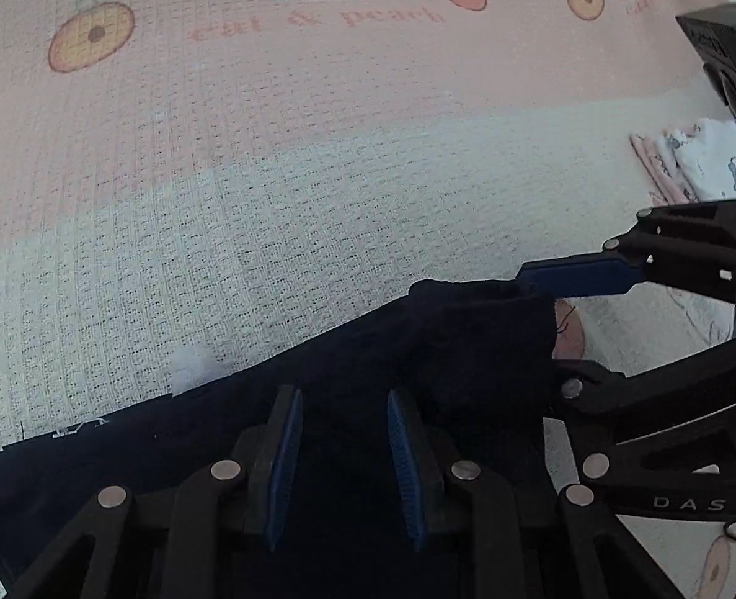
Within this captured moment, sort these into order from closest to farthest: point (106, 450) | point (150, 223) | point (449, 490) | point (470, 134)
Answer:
1. point (449, 490)
2. point (106, 450)
3. point (150, 223)
4. point (470, 134)

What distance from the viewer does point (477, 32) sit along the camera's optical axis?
29.6cm

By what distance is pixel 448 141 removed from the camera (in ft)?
0.687

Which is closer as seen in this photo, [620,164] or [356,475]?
[356,475]

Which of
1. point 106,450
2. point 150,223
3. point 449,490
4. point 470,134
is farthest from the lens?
point 470,134

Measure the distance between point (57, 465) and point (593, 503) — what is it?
164 mm

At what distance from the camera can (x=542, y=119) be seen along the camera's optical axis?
0.255m

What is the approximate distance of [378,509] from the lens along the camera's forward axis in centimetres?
11.6

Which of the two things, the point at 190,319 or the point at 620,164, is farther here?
the point at 620,164

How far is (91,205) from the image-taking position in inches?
5.66

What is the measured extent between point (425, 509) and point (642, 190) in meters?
0.319

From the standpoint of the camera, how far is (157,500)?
6.4 cm

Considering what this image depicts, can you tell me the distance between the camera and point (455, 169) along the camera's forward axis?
19.8 centimetres

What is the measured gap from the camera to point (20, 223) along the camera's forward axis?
0.129 m

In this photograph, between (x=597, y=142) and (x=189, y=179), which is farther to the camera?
(x=597, y=142)

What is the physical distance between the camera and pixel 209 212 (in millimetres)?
153

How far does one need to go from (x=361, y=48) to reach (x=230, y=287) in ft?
0.705

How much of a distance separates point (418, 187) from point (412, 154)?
0.081 ft

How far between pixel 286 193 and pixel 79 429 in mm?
133

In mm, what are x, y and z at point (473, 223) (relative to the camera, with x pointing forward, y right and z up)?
(183, 53, 37)

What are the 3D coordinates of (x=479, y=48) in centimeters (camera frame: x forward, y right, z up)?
(28.3, 10.5, 22.6)

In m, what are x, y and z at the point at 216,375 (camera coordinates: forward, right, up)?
(0.126, -0.053, -0.027)

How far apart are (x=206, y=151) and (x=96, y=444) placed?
0.143 m
